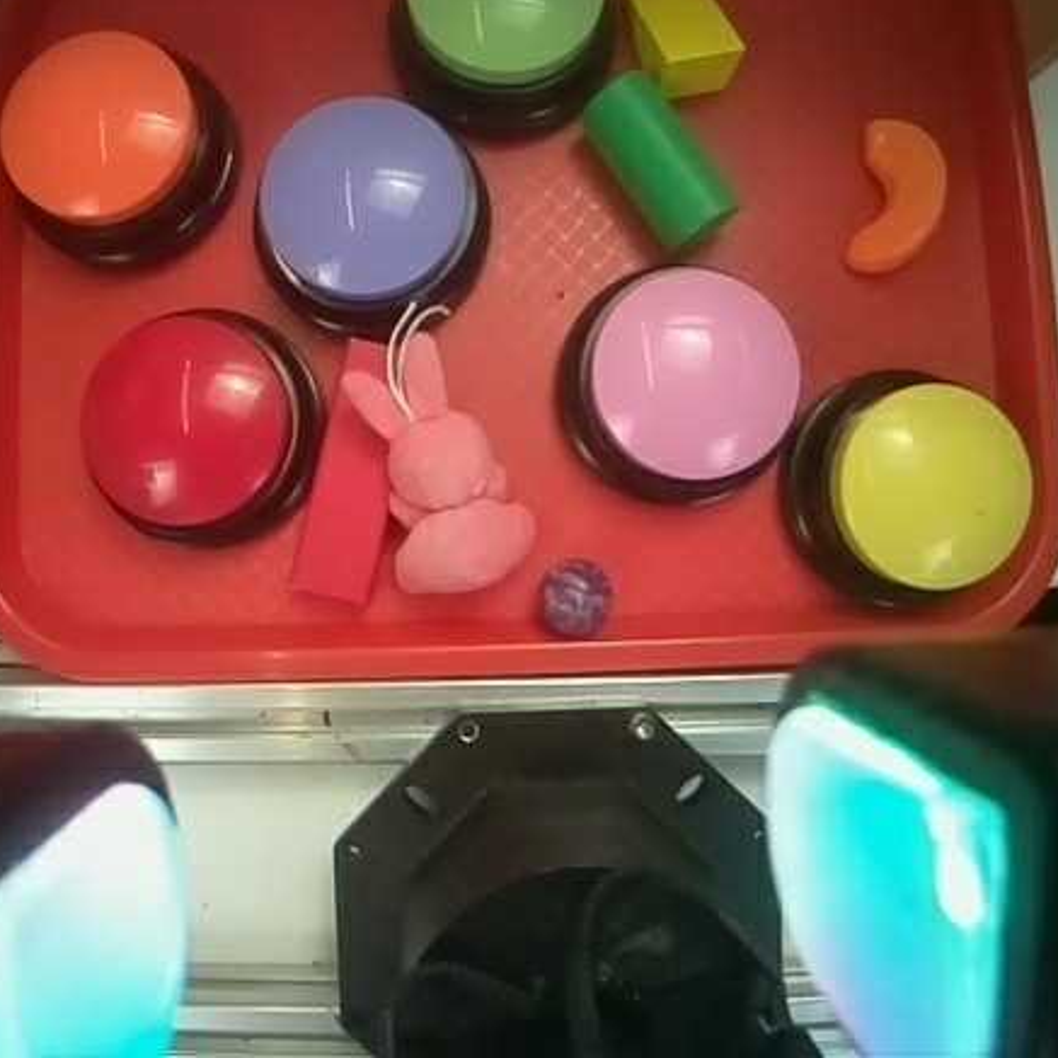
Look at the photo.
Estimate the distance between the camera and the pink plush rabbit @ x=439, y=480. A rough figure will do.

approximately 0.27 metres

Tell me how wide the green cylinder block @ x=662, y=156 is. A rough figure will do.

approximately 0.03 metres

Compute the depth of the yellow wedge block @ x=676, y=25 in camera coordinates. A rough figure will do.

approximately 0.30 metres

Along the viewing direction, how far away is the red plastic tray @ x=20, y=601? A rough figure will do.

approximately 0.29 metres

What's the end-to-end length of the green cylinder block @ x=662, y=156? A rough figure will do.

approximately 0.06 metres

